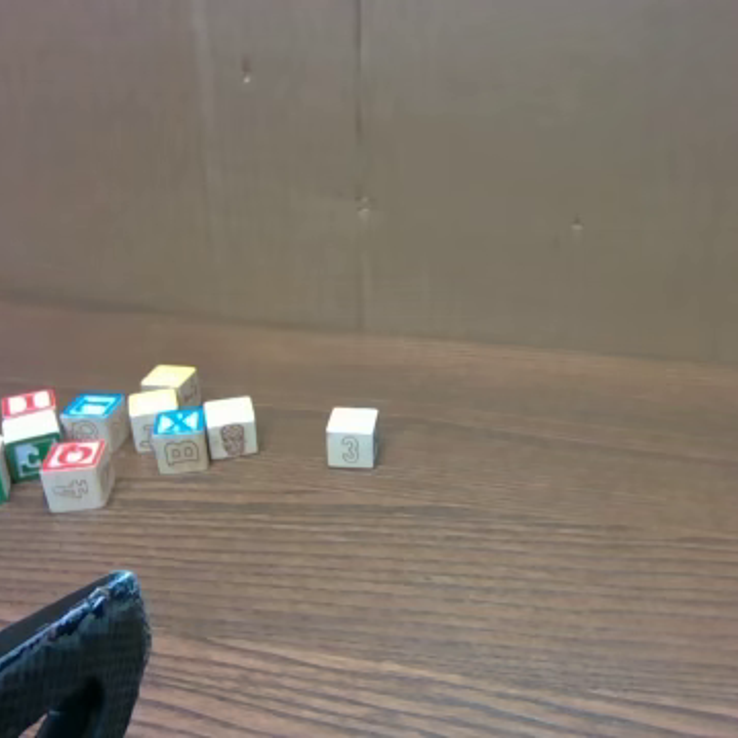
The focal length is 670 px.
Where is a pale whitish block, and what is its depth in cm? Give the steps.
Location: (353, 421)
Edge pixels: (351, 408), (351, 466)
Size in pixels = 466 - 408 = 58 px
Physical size ≈ 3.8 cm
Depth = focal length × physical size / size in pixels = 670 × 3.8 / 58 = 43.9 cm
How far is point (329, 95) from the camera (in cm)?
56.6
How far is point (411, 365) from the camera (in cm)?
58.8
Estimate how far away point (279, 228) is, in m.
0.623
